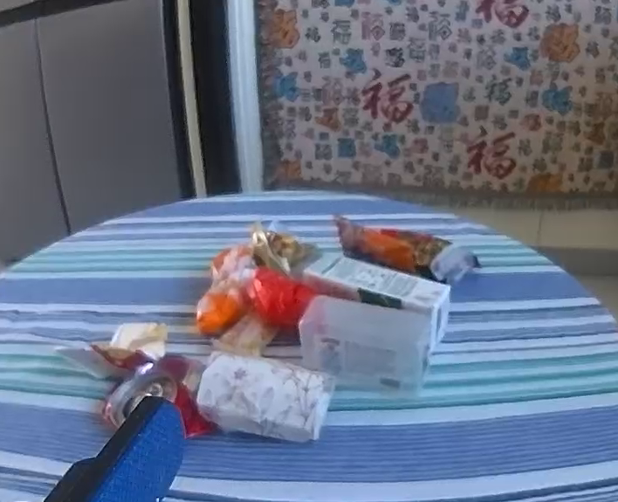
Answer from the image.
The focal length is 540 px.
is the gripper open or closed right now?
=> can't tell, since only one blue and black piece of it is in view.
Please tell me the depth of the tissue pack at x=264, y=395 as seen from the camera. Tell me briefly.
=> Its depth is about 32.6 centimeters.
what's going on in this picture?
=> a bunch of wrappers, packs and boxes are piled on a round table with a striped cloth, with a patterned hanging in the background.
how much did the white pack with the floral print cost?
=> can't tell the price from a photo.
